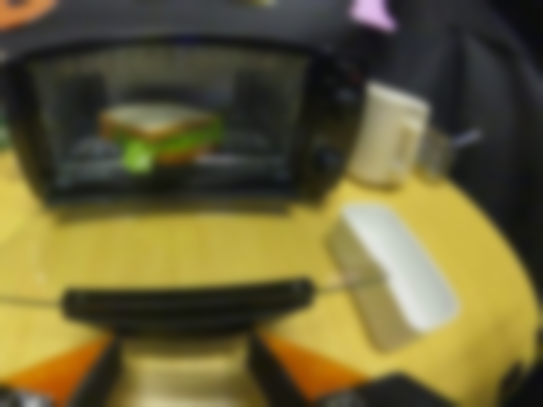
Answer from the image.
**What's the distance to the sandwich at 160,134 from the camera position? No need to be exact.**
23 cm

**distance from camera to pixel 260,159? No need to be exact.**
29 cm

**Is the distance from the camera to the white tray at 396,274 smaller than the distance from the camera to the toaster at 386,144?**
Yes

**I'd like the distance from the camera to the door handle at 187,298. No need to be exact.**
12 cm

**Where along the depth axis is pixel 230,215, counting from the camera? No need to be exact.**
29 cm

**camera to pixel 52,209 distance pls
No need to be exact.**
24 cm

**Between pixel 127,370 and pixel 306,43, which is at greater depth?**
Pixel 306,43

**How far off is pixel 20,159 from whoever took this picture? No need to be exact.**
18 cm

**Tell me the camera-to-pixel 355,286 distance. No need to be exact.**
20 cm

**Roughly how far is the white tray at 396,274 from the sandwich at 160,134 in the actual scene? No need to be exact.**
28 cm

